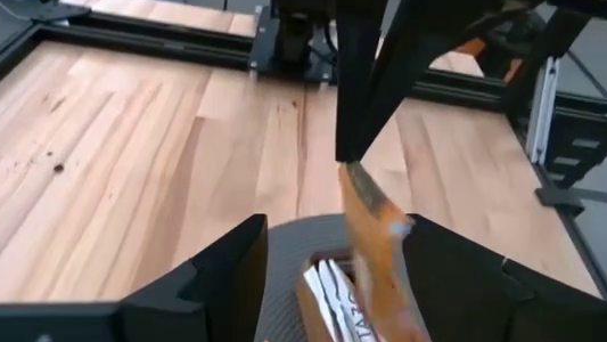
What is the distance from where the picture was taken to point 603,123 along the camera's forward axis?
0.606 m

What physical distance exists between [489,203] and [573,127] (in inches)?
11.31

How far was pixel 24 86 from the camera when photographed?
1.515 feet

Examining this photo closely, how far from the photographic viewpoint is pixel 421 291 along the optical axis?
9.3 centimetres

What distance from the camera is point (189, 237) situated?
1.179 ft

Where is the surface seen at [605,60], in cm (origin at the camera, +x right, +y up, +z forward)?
(237.8, 86.6, 286.9)

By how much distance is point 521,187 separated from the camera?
0.489 meters

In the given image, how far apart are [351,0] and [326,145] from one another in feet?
1.203

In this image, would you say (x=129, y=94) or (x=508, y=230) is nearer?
(x=508, y=230)

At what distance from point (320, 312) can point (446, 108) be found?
439 mm

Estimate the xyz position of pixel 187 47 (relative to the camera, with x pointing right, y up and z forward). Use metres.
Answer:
(-0.177, 0.188, 0.558)

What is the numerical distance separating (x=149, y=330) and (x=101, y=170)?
40.6cm

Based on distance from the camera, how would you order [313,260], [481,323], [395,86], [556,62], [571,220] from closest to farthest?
[481,323] < [395,86] < [313,260] < [571,220] < [556,62]

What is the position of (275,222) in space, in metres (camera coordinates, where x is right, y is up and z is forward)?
(-0.030, -0.054, 0.387)

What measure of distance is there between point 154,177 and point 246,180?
0.327ft

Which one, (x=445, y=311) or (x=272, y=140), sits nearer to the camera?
(x=445, y=311)

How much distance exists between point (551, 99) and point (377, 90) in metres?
0.531

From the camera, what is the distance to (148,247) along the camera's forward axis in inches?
13.58

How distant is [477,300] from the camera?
6.9 cm

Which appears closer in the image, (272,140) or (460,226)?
(460,226)

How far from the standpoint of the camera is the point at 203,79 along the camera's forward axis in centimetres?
53.3

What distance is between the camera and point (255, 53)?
55.6cm

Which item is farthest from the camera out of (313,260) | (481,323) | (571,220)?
(571,220)
